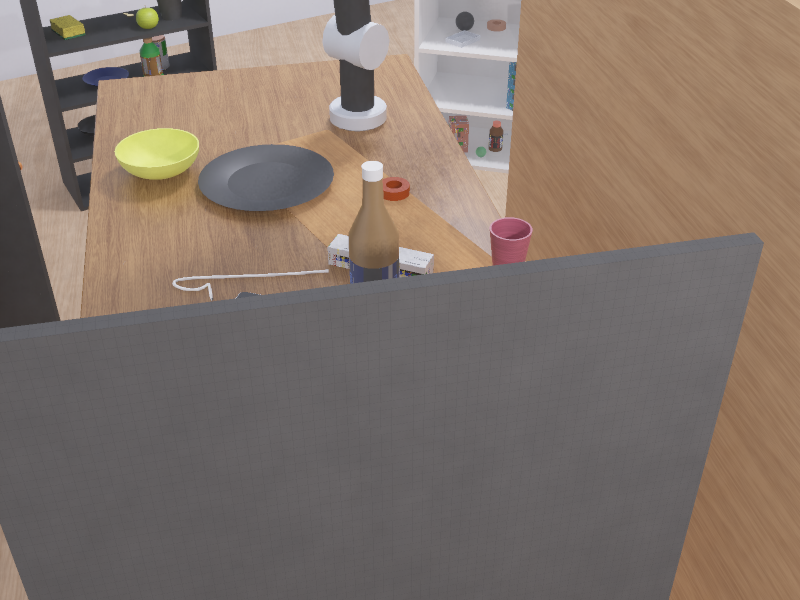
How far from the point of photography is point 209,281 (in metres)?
1.663

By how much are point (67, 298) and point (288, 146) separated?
47.50 inches

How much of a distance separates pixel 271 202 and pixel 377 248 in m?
0.506

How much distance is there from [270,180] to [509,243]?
1.866 feet

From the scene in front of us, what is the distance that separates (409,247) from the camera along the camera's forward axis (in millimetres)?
1745

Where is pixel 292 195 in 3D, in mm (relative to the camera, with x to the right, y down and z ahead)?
(-209, -204, 1882)

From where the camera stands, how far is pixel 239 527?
3.445 ft

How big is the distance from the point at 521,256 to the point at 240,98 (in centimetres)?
93.5

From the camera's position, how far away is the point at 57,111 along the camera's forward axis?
3085 mm

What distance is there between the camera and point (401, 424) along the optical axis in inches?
39.80

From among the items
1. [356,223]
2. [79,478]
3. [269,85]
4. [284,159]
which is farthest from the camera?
[269,85]

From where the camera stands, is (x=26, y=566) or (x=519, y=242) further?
(x=519, y=242)

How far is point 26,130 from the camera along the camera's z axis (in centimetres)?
379.2

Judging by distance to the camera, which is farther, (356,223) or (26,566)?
(356,223)

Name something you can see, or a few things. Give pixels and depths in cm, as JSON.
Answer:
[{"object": "plate", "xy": [266, 177], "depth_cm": 194.3}, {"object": "cup", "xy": [509, 240], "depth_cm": 160.0}]

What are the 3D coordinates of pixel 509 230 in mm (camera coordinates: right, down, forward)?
(189, -120, 1666)

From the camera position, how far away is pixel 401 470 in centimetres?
105.2

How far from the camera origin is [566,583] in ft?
4.079
